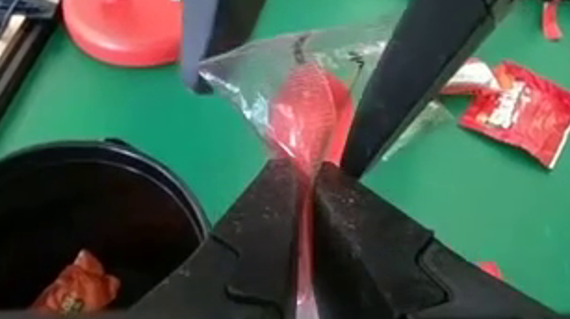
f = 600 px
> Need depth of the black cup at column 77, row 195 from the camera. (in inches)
Maybe 13.3 in.
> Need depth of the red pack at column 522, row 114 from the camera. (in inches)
Maybe 18.4 in.
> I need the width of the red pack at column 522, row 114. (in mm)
Probably around 69 mm.
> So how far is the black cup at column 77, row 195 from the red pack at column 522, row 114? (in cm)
About 33.9 cm.
